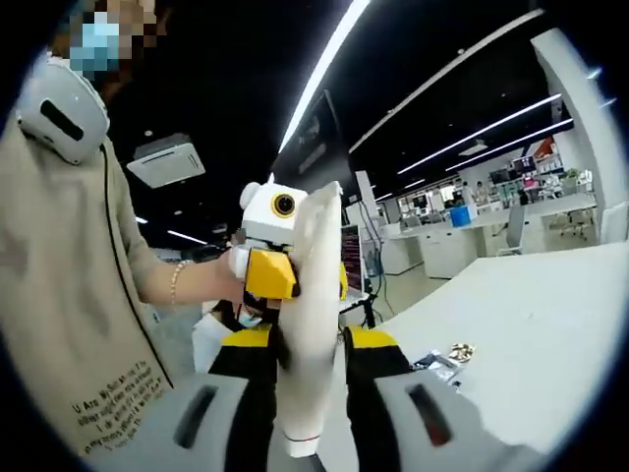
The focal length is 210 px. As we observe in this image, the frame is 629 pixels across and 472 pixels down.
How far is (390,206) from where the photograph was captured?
5.704 meters

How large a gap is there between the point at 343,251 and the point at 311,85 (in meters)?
1.756

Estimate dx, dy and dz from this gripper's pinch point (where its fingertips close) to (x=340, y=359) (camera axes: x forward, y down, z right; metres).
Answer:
(0.395, 0.305, 0.072)

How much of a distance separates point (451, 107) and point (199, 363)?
14.363 feet

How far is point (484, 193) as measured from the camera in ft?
13.004

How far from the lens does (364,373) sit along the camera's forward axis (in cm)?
6.8

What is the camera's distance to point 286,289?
9.2cm

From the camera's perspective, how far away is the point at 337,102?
2349 mm

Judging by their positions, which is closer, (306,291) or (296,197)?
(306,291)

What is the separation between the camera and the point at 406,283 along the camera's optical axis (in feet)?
10.022

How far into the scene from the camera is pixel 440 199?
15.914ft

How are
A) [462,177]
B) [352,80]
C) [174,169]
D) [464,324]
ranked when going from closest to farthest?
1. [464,324]
2. [352,80]
3. [174,169]
4. [462,177]

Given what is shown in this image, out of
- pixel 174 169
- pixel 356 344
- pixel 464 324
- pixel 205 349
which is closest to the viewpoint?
pixel 356 344

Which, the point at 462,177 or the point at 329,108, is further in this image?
the point at 462,177

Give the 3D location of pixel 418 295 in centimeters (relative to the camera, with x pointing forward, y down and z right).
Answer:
(241.9, 79.5, 141.5)

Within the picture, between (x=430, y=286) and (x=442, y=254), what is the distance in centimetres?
49.2

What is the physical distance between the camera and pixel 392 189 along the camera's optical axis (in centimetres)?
557.5

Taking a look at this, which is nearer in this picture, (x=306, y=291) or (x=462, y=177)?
(x=306, y=291)

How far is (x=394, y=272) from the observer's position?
3717mm

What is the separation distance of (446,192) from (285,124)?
4.930m

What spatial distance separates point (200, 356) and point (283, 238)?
2.135 ft

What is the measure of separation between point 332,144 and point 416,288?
2.797m

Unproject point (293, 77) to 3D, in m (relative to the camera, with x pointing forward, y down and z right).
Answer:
(1.707, -1.675, -0.196)

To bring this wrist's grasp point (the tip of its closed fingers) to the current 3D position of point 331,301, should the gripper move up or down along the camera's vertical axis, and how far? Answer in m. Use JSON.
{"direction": "up", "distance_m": 0.025}

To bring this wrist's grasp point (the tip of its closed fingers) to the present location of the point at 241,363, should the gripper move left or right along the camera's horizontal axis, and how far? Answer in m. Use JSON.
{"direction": "left", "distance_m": 0.040}

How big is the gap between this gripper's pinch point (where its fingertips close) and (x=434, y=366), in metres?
0.423

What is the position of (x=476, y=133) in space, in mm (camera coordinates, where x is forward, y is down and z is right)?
(3143, -2334, 3733)
